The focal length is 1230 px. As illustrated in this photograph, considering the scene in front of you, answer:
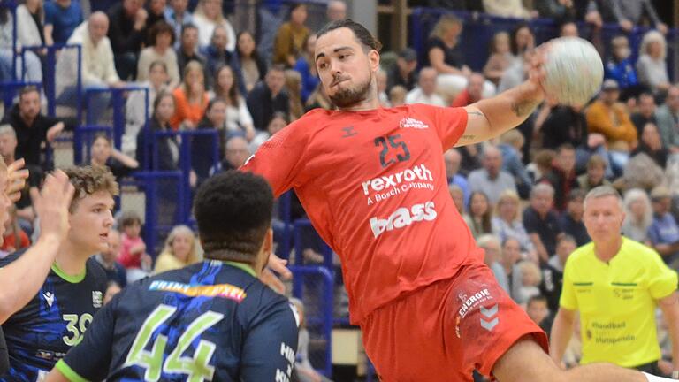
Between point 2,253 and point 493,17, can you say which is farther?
point 493,17

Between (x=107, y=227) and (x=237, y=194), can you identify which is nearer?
(x=237, y=194)

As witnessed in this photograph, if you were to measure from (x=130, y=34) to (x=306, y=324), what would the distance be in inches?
163

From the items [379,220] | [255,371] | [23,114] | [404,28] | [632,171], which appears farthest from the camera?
[404,28]

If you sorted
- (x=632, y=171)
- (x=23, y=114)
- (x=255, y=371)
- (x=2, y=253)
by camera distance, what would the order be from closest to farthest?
1. (x=255, y=371)
2. (x=2, y=253)
3. (x=23, y=114)
4. (x=632, y=171)

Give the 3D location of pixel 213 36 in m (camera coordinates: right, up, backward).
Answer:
(-1.53, 1.88, -14.98)

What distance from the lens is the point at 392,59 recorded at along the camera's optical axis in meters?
17.2

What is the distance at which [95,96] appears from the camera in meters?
13.7

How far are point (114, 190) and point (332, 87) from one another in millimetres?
1272

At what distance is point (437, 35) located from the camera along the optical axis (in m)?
17.9

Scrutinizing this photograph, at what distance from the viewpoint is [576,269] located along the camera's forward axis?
31.3 ft

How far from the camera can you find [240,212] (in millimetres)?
4164

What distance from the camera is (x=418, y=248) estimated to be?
19.5ft

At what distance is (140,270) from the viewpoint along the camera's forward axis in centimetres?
1207

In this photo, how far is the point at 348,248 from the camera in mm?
6152

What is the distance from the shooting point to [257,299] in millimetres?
4195

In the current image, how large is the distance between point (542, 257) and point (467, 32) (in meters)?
5.38

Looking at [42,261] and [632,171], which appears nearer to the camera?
[42,261]

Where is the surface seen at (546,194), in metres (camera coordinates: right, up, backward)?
(2.53, -0.04, -15.01)

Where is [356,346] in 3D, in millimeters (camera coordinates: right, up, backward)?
(185, -1666, -13211)

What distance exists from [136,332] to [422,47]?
48.3 ft

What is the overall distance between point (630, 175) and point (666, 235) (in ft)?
4.99

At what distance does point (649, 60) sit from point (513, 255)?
7858 millimetres
